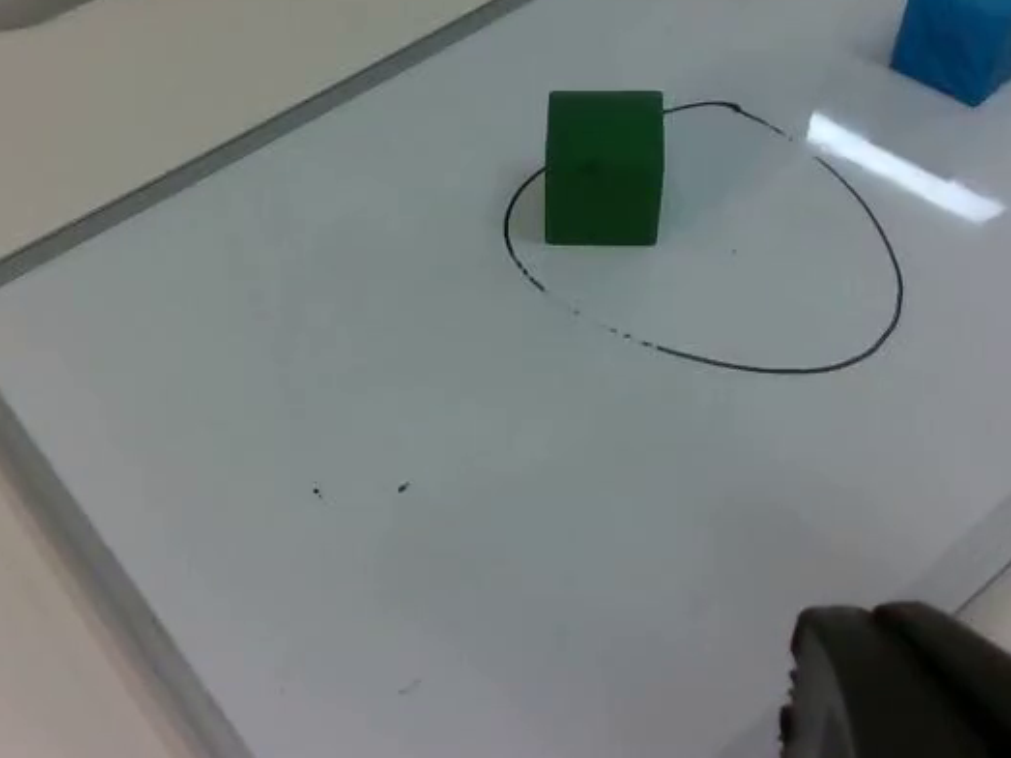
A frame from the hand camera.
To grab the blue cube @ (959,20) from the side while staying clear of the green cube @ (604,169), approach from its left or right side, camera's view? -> right
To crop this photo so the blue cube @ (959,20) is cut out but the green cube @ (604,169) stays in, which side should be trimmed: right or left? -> right
